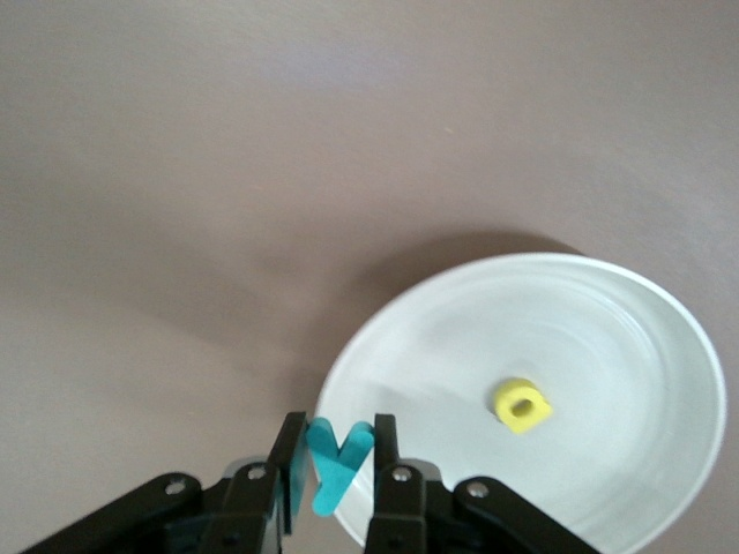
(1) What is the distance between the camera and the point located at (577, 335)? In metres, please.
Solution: 0.220 meters.
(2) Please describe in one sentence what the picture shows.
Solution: A black gripper holds a teal, Y-shaped piece at the edge of a round white dish containing a small yellow piece with a hole, all above a plain greyish-beige surface.
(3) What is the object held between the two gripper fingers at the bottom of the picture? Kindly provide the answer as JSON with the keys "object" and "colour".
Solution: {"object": "Y-shaped piece", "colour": "teal"}
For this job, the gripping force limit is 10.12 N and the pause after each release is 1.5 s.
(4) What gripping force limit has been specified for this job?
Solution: The specified gripping force limit is 10.12 N.
